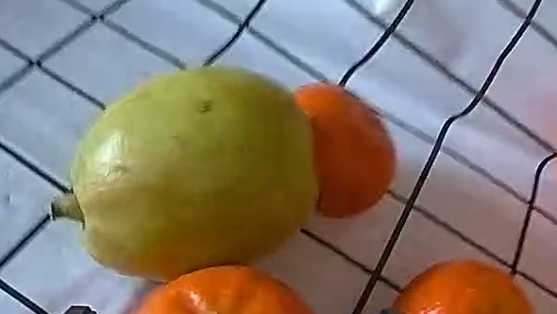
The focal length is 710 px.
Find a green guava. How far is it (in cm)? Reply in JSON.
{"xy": [195, 168], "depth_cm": 16.9}
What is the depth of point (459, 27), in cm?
27.0
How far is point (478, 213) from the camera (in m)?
0.260
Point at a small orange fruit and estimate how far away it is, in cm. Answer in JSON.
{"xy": [353, 147], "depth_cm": 21.6}
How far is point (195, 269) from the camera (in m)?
0.177
